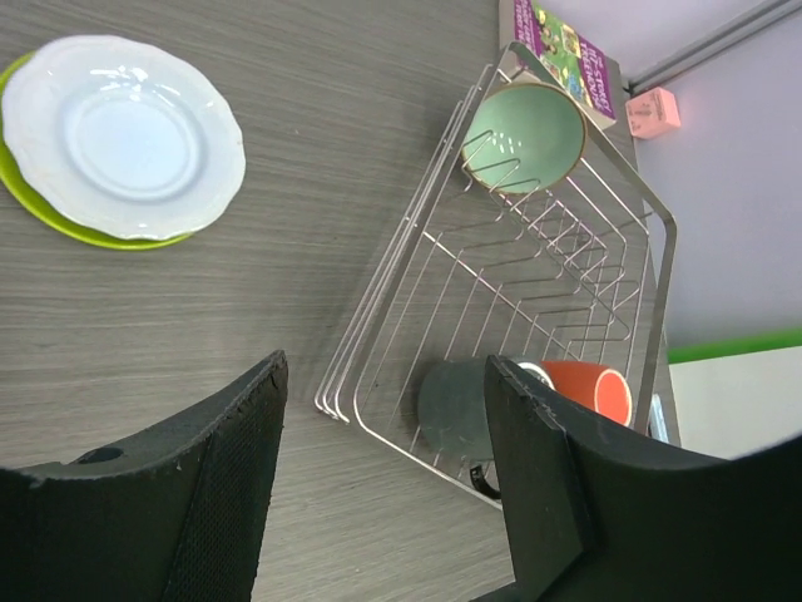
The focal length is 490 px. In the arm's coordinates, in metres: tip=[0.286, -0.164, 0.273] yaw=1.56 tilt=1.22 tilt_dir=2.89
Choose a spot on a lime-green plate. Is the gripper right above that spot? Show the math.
Lime-green plate: at (18, 187)
Where the gripper would land: (197, 408)
Offset right in the picture ≈ -0.124 m
Offset up in the picture ≈ 0.128 m
Picture right, in the arm's axes = (cos(yaw), sin(yaw)) = (cos(1.56), sin(1.56)) = (0.011, 1.000)
Picture up, in the arm's axes = (-sin(yaw), cos(yaw)) = (-1.000, 0.011)
Move = offset right × picture right + offset up × picture up = -0.124 × (0.011, 1.000) + 0.128 × (-1.000, 0.011) = (-0.129, -0.123) m
Target = tip + move = (0.286, -0.164) + (-0.129, -0.123) = (0.157, -0.287) m
Distance to move = √((-0.129)² + (-0.123)²) = 0.178 m
Lined up (within 0.02 m)? 0.178 ≥ 0.02, so no
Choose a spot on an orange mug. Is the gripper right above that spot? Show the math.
Orange mug: at (597, 388)
Where the gripper would land: (197, 408)
Offset right in the picture ≈ 0.287 m
Offset up in the picture ≈ 0.020 m
Picture right, in the arm's axes = (cos(yaw), sin(yaw)) = (cos(1.56), sin(1.56)) = (0.011, 1.000)
Picture up, in the arm's axes = (-sin(yaw), cos(yaw)) = (-1.000, 0.011)
Move = offset right × picture right + offset up × picture up = 0.287 × (0.011, 1.000) + 0.020 × (-1.000, 0.011) = (-0.017, 0.287) m
Target = tip + move = (0.286, -0.164) + (-0.017, 0.287) = (0.269, 0.123) m
Distance to move = √((-0.017)² + 0.287²) = 0.288 m
Lined up (within 0.02 m)? 0.288 ≥ 0.02, so no
